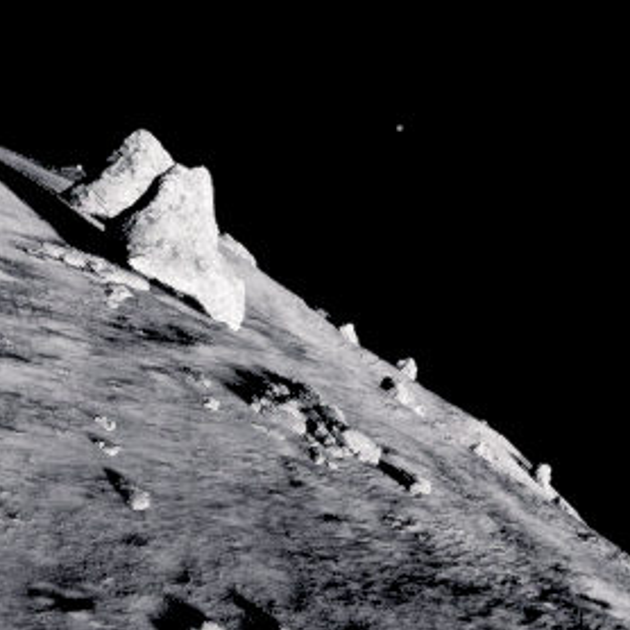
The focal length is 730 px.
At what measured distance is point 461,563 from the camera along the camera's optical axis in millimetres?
19160

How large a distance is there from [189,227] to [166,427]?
14093 millimetres

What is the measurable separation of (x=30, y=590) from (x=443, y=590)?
9.95 m

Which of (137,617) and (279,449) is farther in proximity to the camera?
(279,449)

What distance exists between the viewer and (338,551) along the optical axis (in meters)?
16.1

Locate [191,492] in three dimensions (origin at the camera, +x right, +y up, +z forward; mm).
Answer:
(-2626, -3615, 15233)

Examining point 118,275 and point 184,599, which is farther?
point 118,275

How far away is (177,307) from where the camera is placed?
29.9 meters

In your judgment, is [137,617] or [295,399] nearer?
[137,617]

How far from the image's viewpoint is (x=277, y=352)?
3314 cm

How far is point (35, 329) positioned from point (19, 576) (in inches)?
415

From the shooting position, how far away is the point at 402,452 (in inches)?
1068

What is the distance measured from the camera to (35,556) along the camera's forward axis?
10.6 m

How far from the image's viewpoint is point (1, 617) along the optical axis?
29.5 ft

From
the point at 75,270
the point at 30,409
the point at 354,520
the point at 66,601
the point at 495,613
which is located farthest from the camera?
the point at 75,270

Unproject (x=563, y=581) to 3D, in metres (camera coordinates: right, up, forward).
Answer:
(6.90, -7.46, 22.60)

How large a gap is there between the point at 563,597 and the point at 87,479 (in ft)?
45.3

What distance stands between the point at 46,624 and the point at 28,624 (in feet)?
0.84

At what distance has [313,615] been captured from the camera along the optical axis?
1310 centimetres

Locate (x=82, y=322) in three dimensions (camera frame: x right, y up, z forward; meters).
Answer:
(-7.23, -0.21, 21.84)

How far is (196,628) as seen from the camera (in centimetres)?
1077

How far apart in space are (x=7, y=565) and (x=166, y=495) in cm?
473

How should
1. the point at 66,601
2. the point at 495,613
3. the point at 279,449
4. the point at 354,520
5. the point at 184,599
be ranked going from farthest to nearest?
the point at 279,449 → the point at 354,520 → the point at 495,613 → the point at 184,599 → the point at 66,601
